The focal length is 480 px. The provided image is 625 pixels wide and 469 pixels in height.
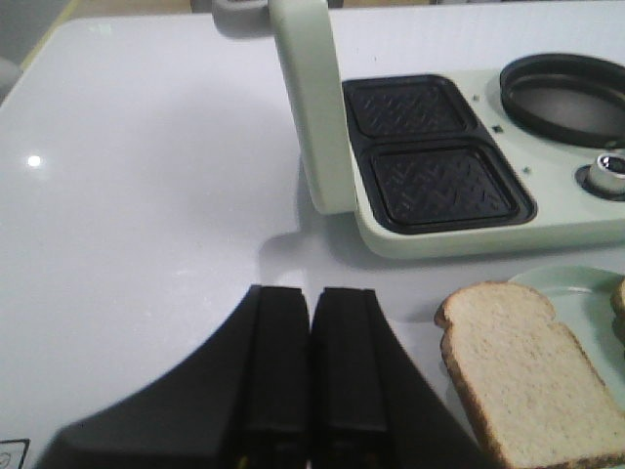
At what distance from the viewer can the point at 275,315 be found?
0.103 metres

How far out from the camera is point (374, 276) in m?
0.423

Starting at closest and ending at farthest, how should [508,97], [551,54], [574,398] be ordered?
[574,398], [508,97], [551,54]

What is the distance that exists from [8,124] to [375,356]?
2.128 feet

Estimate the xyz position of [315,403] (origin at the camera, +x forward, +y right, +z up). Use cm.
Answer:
(7.9, 0.0, -3.1)

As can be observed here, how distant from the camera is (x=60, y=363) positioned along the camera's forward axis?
1.203 feet

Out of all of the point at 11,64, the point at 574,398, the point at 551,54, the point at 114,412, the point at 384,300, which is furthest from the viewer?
the point at 11,64

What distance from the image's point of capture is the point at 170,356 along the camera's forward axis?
371 mm

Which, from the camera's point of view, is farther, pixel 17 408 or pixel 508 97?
pixel 508 97

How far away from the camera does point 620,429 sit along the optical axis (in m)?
0.313

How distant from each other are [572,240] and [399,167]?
160mm

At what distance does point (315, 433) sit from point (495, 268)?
1.273ft

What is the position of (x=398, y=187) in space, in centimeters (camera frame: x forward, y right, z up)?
(42.5, 7.6, 2.3)

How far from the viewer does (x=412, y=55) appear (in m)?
0.719

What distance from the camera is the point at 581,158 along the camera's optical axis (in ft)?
1.462

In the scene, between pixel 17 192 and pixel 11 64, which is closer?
pixel 17 192

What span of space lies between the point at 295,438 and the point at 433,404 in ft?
0.075

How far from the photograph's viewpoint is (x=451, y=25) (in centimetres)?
79.4

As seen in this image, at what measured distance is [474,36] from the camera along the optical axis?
76.3 cm

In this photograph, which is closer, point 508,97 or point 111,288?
point 111,288

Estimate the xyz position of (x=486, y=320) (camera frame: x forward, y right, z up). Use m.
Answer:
(0.357, 0.129, -0.080)

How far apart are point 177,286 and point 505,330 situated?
0.268 metres

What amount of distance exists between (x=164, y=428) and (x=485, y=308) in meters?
0.337
